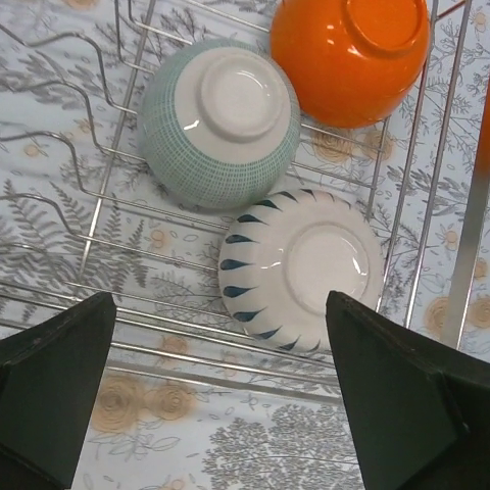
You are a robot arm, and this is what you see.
[INFO] breadth of the patterned bowl at (x=218, y=114) (cm): 10
